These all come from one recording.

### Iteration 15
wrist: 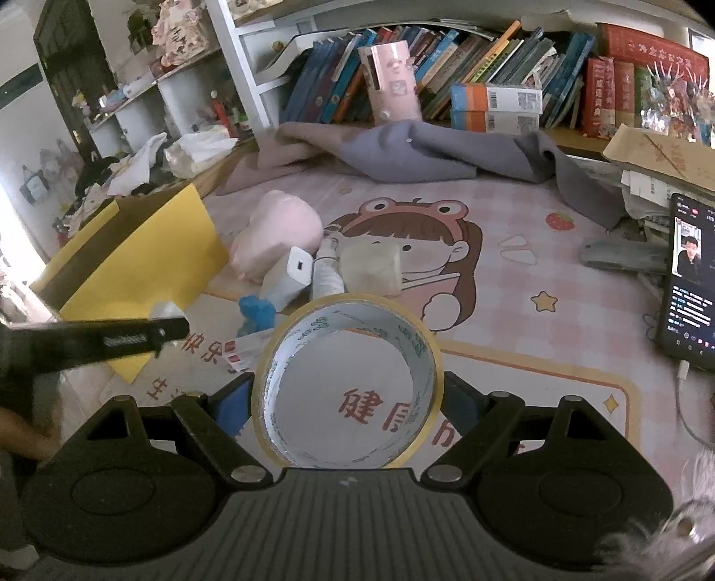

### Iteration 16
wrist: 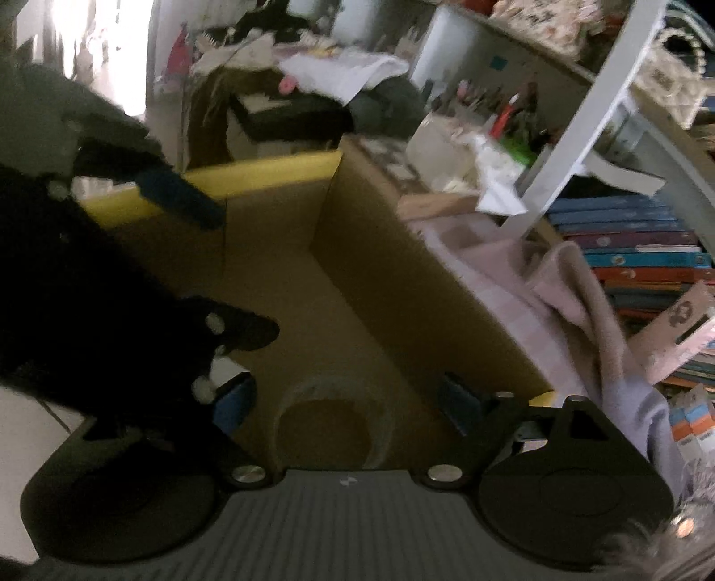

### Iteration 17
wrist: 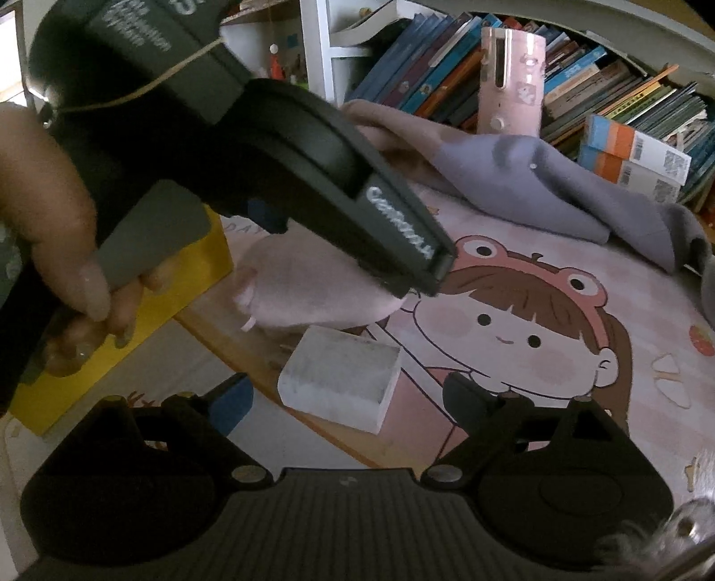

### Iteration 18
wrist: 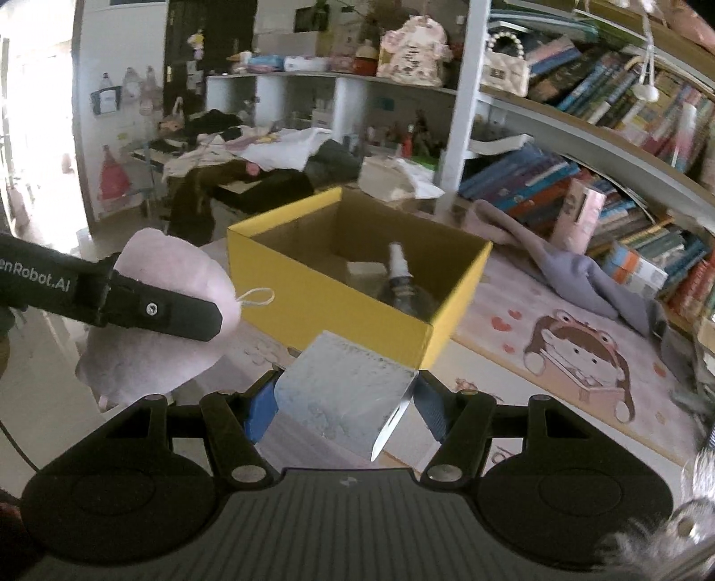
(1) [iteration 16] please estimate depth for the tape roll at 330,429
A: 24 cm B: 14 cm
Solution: A
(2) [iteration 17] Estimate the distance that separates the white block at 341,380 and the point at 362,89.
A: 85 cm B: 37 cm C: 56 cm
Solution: C
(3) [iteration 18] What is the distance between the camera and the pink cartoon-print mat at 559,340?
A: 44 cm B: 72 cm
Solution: A
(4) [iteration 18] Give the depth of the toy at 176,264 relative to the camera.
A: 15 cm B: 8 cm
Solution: A
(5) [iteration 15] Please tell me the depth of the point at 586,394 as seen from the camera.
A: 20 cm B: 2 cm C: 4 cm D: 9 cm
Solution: A
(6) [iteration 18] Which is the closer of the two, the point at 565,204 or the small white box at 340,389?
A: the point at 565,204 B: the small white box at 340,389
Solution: B
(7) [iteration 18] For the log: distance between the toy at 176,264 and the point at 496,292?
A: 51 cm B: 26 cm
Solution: A
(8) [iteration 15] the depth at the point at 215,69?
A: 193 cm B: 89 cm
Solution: B
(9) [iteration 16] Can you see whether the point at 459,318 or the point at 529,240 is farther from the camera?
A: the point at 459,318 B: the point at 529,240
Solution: B
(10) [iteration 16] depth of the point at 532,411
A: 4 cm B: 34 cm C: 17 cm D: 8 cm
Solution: D
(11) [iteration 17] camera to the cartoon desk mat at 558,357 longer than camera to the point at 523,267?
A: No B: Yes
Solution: A
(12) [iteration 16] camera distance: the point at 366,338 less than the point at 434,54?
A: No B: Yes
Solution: B
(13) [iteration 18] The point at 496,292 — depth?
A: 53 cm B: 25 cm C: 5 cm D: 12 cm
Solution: A
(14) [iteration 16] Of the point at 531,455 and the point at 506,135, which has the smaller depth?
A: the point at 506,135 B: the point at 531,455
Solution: B
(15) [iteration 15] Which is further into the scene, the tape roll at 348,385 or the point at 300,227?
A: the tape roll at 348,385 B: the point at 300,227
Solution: B
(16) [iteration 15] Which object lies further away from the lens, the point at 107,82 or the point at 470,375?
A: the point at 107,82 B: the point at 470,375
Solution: A
